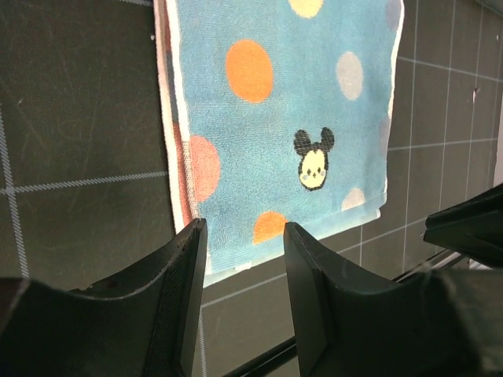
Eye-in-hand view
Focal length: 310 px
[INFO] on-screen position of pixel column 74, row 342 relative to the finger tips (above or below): Below
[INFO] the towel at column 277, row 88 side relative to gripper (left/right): Right
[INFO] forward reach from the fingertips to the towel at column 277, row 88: 0.145 m
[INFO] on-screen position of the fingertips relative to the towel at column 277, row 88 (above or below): Below
